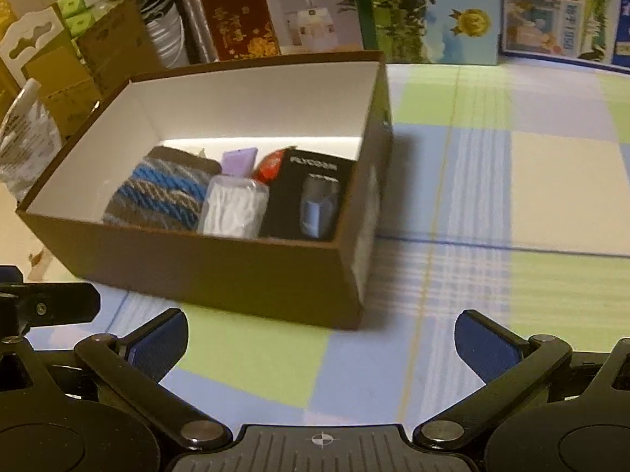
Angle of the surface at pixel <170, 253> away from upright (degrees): 0
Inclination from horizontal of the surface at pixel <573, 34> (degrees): 88
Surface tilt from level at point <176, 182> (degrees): 22
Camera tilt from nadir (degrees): 40
